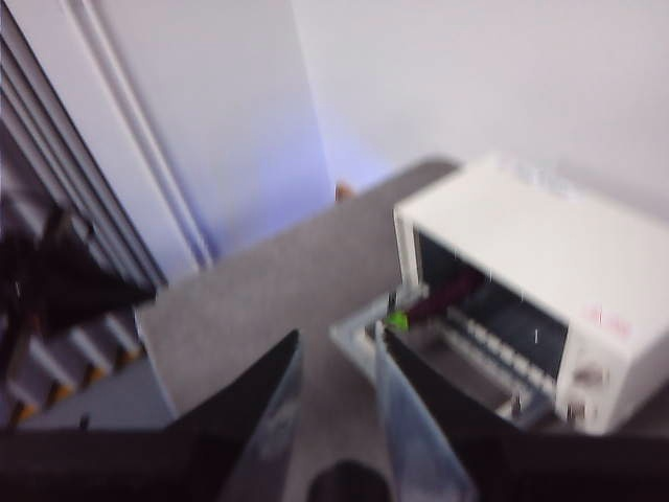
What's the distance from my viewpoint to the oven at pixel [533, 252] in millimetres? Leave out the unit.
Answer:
569
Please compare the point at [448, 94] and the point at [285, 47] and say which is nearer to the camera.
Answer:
point at [448, 94]
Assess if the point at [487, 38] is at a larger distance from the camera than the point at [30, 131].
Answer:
Nope.
